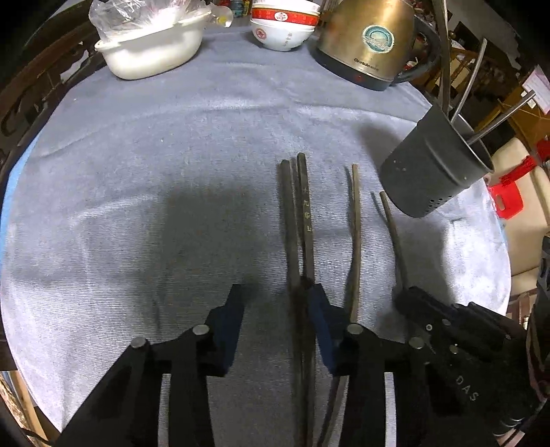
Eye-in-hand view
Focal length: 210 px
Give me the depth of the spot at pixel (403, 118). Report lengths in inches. 10.1
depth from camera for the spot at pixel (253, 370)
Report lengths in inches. 4.5
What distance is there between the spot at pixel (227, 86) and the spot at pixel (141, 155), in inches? 5.2
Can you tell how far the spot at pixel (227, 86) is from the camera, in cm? 20.2
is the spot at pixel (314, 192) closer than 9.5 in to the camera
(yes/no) yes
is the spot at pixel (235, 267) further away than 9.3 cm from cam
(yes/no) yes
